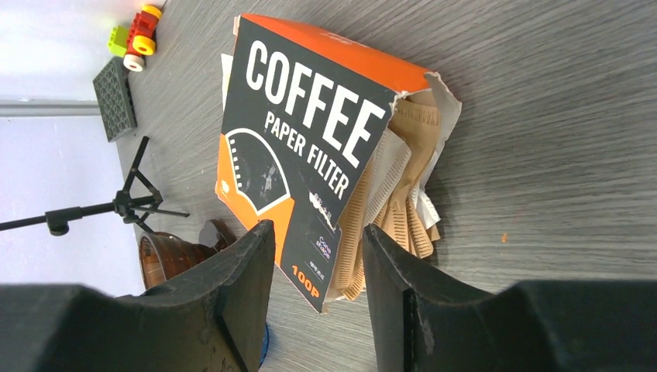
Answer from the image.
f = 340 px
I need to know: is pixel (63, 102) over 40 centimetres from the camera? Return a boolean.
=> True
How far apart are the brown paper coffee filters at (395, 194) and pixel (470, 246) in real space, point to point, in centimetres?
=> My estimate is 4.9 centimetres.
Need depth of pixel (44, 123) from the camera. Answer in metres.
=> The camera is 0.729 metres from pixel (44, 123).
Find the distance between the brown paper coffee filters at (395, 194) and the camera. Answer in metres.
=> About 0.168 metres from the camera.
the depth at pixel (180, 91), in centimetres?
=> About 42.8 centimetres.
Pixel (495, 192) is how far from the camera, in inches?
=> It's 6.3 inches away.
